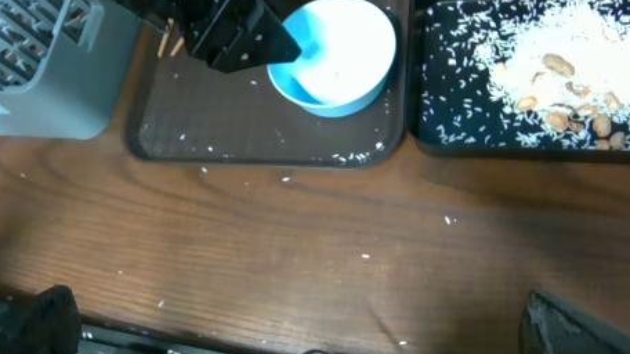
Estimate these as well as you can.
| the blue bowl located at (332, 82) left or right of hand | right |
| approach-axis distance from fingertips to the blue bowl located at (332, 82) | 37 cm |
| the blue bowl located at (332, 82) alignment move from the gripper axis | right 4 cm, then down 4 cm |
